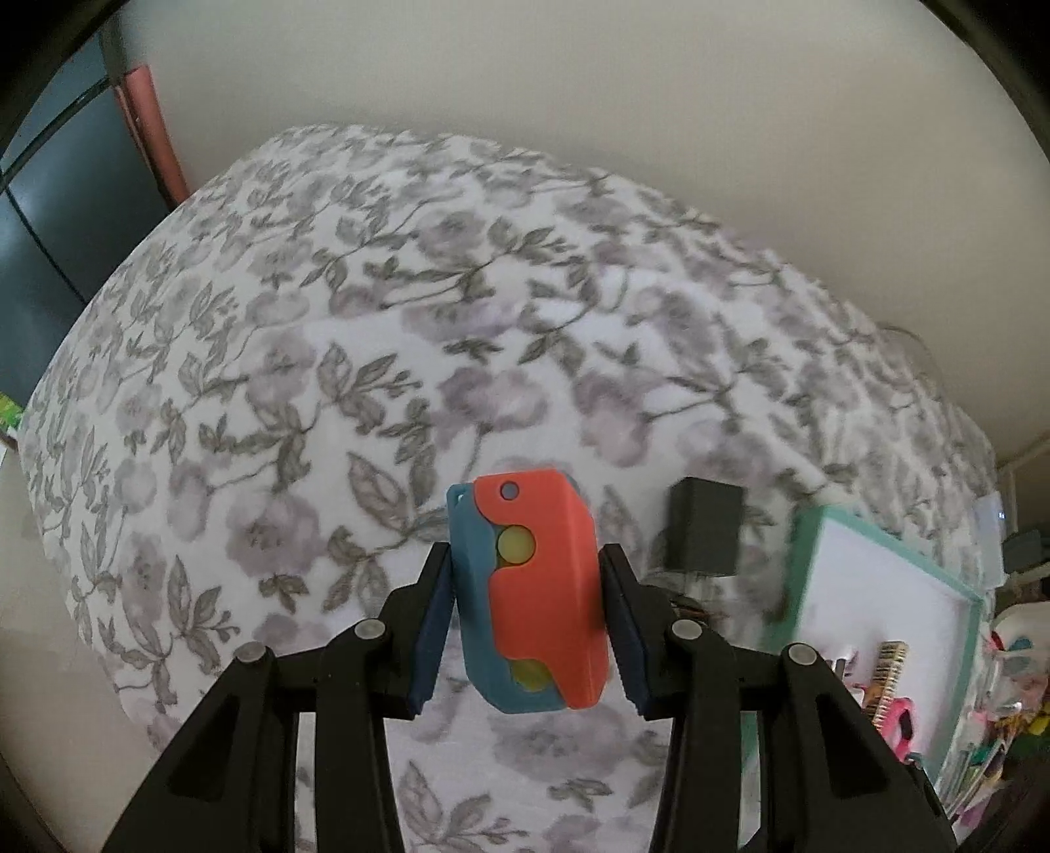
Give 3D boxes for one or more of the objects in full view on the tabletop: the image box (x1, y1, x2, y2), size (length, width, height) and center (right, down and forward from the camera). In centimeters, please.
1. black box: [664, 477, 744, 576], [5.1, 4.3, 2.7], [10.0, 5.9, 20.9] cm

